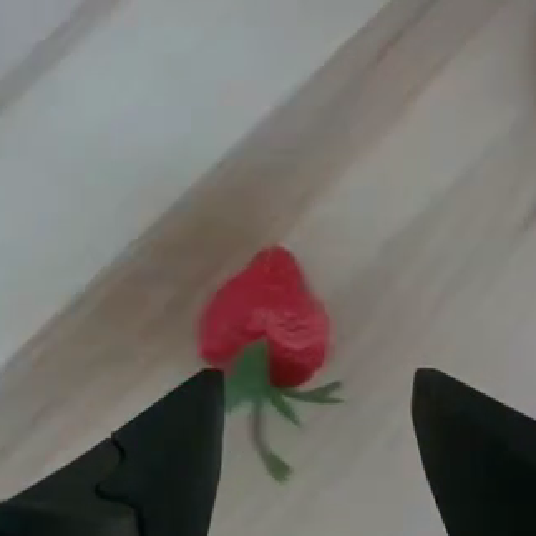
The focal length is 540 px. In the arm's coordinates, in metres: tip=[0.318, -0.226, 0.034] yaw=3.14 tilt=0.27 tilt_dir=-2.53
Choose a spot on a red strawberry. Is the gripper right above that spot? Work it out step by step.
Red strawberry: pixel (268, 324)
Going straight down, the gripper lands at: (302, 372)
Error right in the picture ≈ -0.008 m
Error up in the picture ≈ 0.013 m
Picture right, in the arm's axes = (cos(yaw), sin(yaw)) = (cos(3.14), sin(3.14)) = (-1.000, 0.002)
Picture up, in the arm's axes = (-sin(yaw), cos(yaw)) = (-0.002, -1.000)
Move = error right × picture right + error up × picture up = -0.008 × (-1.000, 0.002) + 0.013 × (-0.002, -1.000) = (0.008, -0.013) m
Target = tip + move = (0.318, -0.226) + (0.008, -0.013) = (0.326, -0.239) m
Length of the move = √(0.008² + (-0.013)²) = 0.015 m
Lined up (within 0.02 m)? 0.015 < 0.02, so yes
